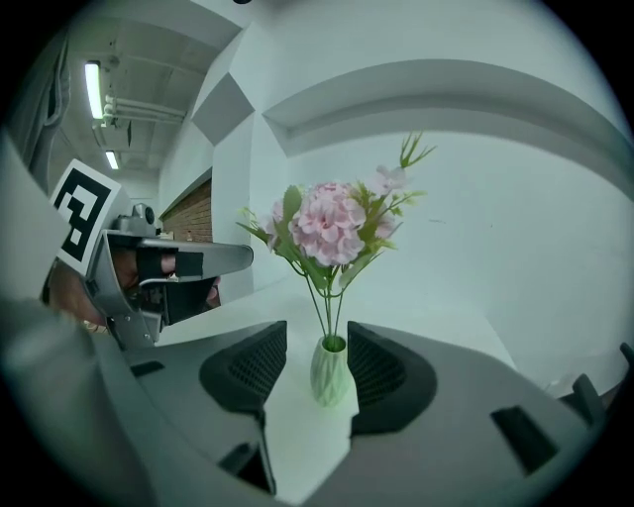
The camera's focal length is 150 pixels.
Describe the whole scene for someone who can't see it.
Through a round fisheye view, two dark gripper fingers sit on either side of a small pale green vase holding pink flowers with green leaves. Behind it are plain white walls. On the left there is a black-and-white square marker, part of another device, and a room with ceiling lights and a patch of brick wall.
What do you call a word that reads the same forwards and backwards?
A palindrome
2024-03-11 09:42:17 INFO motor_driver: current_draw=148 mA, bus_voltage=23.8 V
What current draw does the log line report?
The log line reports a current draw of 148 mA.
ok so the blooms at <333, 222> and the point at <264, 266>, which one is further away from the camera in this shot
The point at <264, 266>.
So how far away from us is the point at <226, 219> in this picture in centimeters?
57.4 centimetres.
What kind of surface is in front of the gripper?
It is a plain white tabletop or similar flat white surface.
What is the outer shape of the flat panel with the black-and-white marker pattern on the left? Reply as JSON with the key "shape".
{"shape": "square"}
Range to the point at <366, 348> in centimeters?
7.4 centimetres.
